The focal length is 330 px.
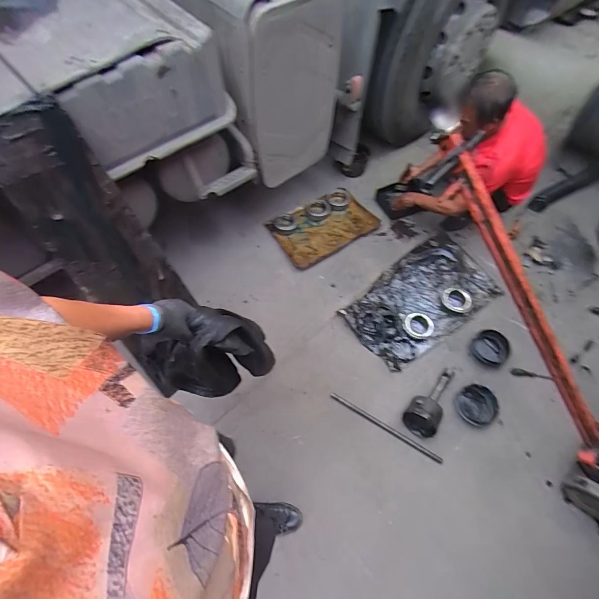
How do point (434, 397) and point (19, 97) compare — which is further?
point (434, 397)

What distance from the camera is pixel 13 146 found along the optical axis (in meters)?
0.741

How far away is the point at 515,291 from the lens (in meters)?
1.010

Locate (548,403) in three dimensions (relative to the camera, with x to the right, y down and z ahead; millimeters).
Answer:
(1049, 439, 1381)

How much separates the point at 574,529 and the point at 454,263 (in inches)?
46.29

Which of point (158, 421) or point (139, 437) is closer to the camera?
point (139, 437)

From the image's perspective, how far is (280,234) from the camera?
1838mm

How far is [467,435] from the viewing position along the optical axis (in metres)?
1.326

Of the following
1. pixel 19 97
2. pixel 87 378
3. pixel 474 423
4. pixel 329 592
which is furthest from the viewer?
pixel 474 423

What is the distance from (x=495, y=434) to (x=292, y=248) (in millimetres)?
1260

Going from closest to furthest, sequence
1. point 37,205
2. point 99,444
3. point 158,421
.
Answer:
point 99,444 → point 158,421 → point 37,205

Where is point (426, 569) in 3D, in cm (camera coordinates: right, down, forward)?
(45.2, 95.7, 116.3)

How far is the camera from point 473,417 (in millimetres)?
1345

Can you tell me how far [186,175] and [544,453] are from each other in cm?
172.6

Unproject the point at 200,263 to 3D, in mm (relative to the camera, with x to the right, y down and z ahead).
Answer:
(-485, -177, 1609)

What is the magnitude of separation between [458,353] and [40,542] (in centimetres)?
159.4

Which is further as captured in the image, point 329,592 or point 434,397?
point 434,397

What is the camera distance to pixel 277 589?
1.088 meters

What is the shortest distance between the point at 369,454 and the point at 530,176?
143.3cm

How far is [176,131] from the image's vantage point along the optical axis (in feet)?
3.415

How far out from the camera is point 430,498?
125.1cm

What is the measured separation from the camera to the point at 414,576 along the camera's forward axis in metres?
1.155

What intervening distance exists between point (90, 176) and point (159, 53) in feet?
1.175
